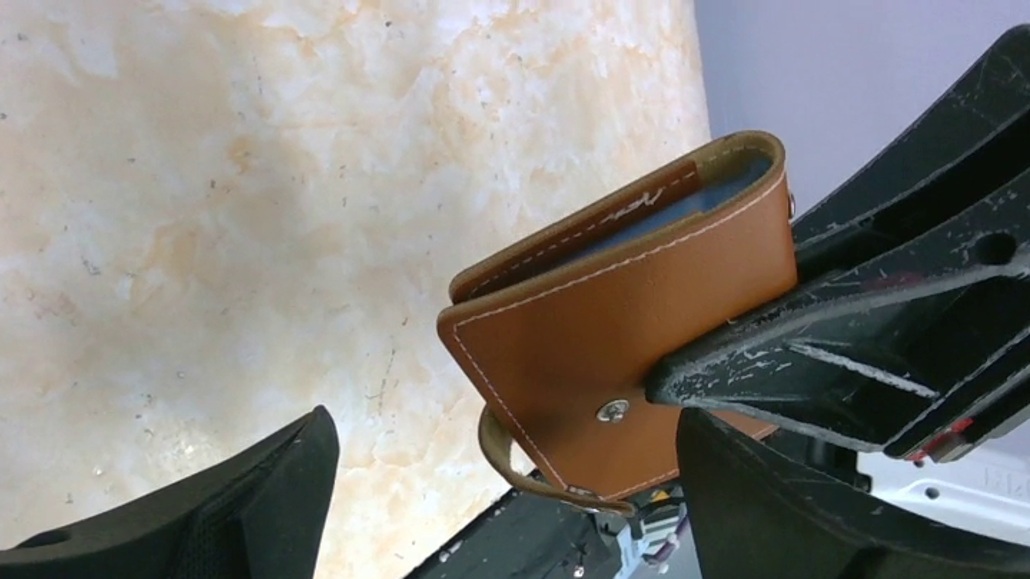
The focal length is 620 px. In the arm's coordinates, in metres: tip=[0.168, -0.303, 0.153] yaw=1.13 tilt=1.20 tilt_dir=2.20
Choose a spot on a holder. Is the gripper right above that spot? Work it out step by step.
Holder: at (605, 322)
Where the gripper would land: (505, 423)
Gap right in the image ≈ 0.000 m
Gap up in the image ≈ 0.022 m
Image right, in the arm's axes = (cos(yaw), sin(yaw)) = (cos(1.13), sin(1.13)) = (0.427, 0.904)
Image up, in the arm's axes = (-sin(yaw), cos(yaw)) = (-0.904, 0.427)
Move = gap right · image right + gap up · image up = 0.000 · (0.427, 0.904) + 0.022 · (-0.904, 0.427) = (-0.020, 0.009) m
Target = tip + move = (0.168, -0.303) + (-0.020, 0.009) = (0.148, -0.294) m
Distance to move = √((-0.020)² + 0.009²) = 0.022 m
Lined up (within 0.02 m)? 0.022 ≥ 0.02, so no
